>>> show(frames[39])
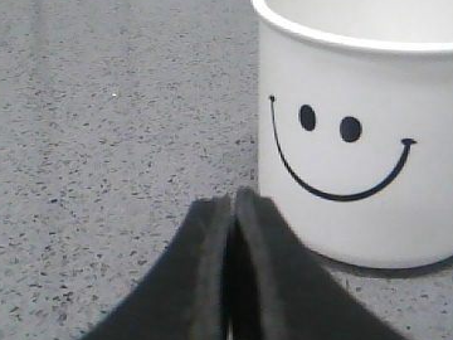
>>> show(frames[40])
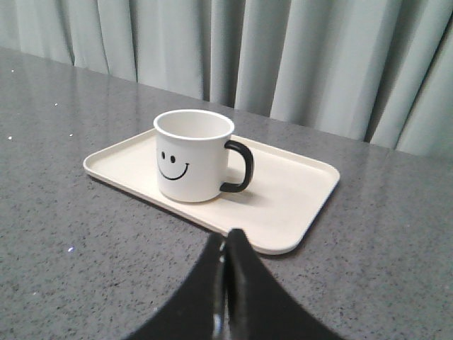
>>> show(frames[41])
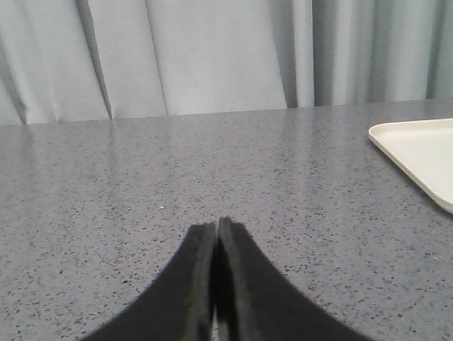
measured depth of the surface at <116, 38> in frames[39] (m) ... 0.415
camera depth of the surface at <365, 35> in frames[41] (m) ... 0.634
